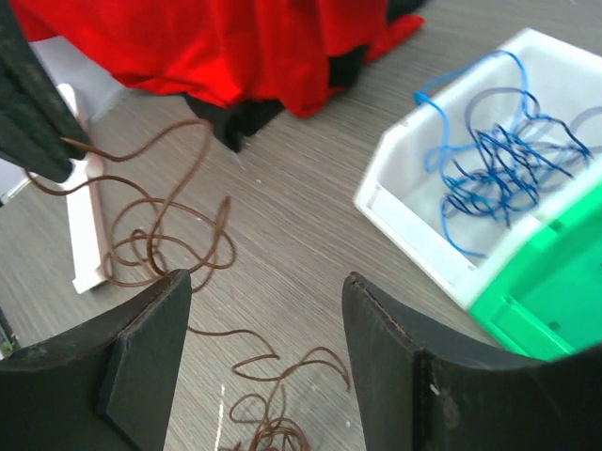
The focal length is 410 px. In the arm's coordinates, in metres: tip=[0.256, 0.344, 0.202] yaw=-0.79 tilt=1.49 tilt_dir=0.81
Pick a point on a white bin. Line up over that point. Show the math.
White bin: at (579, 82)
Spot straight below the gripper: (343, 394)
Offset right in the picture: about 0.199 m
Offset up in the picture: about 0.179 m
Picture right, in the arm's axes = (cos(yaw), sin(yaw)) = (cos(-0.79), sin(-0.79)) = (0.704, -0.710)
Picture up, in the arm's axes = (-sin(yaw), cos(yaw)) = (0.710, 0.704)
Move = offset right * picture right + offset up * picture up = 0.199 * (0.704, -0.710) + 0.179 * (0.710, 0.704) = (0.267, -0.015) m
New position = tip + move = (0.256, 0.344) + (0.267, -0.015) = (0.523, 0.329) m
Length of the move = sqrt(0.267^2 + (-0.015)^2) = 0.267 m
Lined up already (within 0.02 m)? 0.267 >= 0.02, so no
